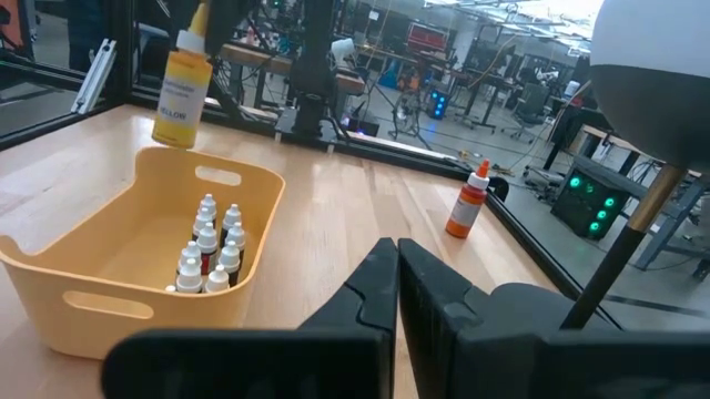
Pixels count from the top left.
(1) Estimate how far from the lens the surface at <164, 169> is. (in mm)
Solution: The surface at <164, 169> sits about 356 millimetres away.
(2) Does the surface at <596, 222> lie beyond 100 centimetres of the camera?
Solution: Yes
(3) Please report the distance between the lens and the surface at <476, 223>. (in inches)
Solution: The depth is 23.8 inches.
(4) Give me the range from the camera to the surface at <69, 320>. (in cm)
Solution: 20.6 centimetres from the camera.
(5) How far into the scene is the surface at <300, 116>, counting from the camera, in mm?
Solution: I'd say 724 millimetres.
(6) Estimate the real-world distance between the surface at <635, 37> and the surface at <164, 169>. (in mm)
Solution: Roughly 399 millimetres.
